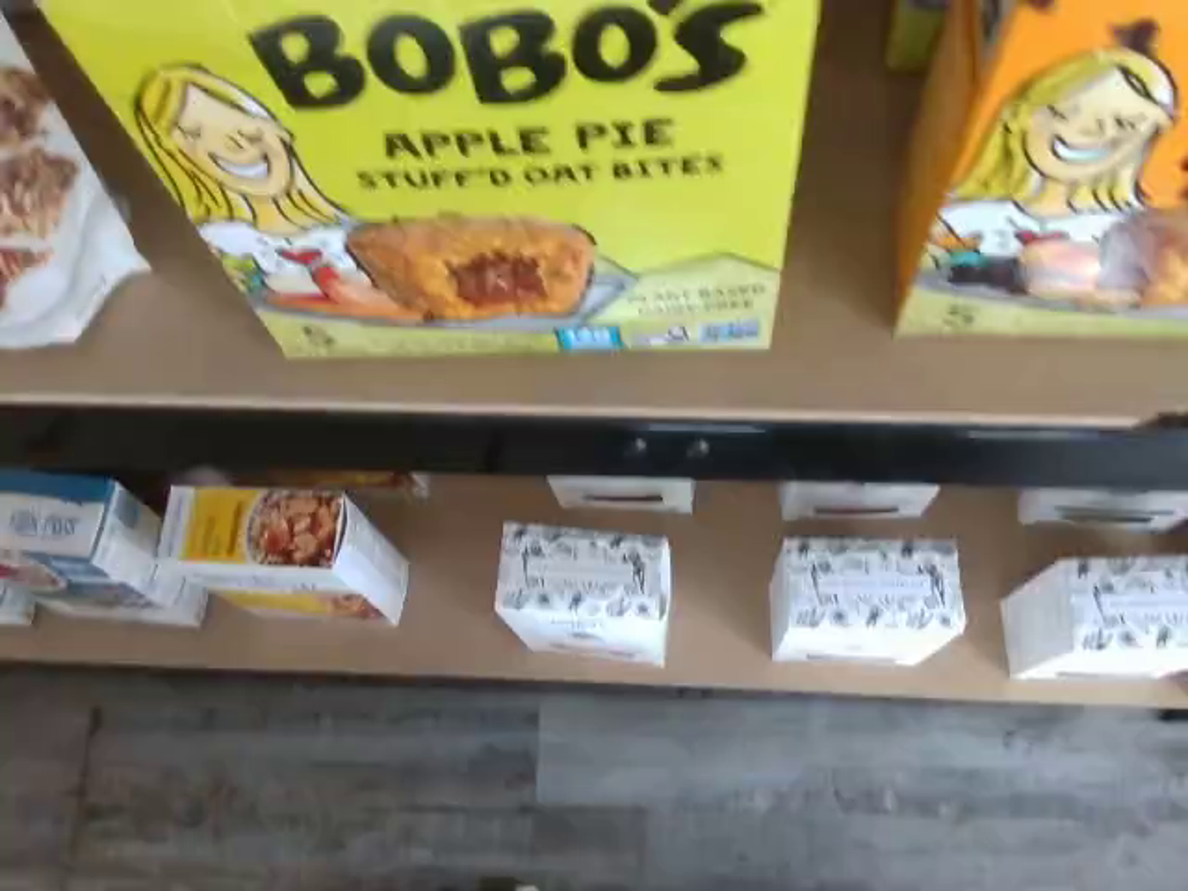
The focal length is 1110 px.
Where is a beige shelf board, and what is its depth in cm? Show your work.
Pixel: (451, 635)
Edge pixels: (593, 681), (600, 512)
Apparent size = √((600 − 593)² + (681 − 512)²) = 169 px
True size ≈ 15.2 cm
Distance = focal length × true size / apparent size = 1110 × 15.2 / 169 = 99.8 cm
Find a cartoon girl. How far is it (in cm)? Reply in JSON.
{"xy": [1058, 167], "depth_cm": 26.5}
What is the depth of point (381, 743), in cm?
104.0
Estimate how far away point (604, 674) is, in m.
0.975
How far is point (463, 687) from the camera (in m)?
1.052
